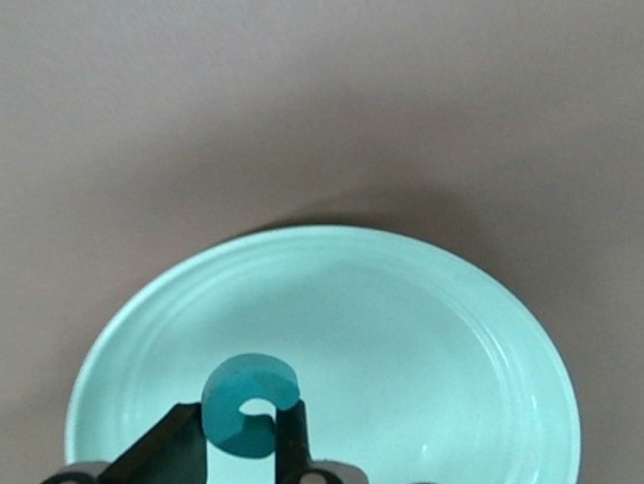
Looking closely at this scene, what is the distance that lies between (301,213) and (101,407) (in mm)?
110

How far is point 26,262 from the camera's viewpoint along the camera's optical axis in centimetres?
23.7

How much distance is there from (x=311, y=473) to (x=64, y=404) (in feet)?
0.57

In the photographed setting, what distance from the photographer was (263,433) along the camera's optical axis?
15.4 cm

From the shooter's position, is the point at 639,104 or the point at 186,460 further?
the point at 639,104

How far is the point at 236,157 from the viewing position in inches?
8.98

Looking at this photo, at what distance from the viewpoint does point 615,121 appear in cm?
23.2

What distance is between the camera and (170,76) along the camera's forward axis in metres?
0.22

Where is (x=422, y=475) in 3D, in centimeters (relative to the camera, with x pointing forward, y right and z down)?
(27.3, 4.2, 9.8)

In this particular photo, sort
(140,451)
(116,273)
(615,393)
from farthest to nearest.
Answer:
(615,393) → (116,273) → (140,451)

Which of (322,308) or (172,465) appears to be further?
(322,308)

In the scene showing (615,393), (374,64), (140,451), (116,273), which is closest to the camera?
(140,451)

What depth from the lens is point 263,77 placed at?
219 mm

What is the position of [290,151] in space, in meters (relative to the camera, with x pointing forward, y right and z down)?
(0.229, -0.012, -0.034)

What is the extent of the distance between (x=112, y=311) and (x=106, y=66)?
97 millimetres

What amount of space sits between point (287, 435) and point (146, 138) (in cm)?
12.8

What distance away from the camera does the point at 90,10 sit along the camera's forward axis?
0.21m

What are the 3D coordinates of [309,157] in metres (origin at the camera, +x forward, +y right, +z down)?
(0.230, -0.005, -0.031)

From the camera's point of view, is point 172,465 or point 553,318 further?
point 553,318

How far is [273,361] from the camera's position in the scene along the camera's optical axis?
0.16 meters

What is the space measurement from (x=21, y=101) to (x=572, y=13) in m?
0.20

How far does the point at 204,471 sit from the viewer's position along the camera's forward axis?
0.540ft

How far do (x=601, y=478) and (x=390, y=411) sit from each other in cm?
10.1
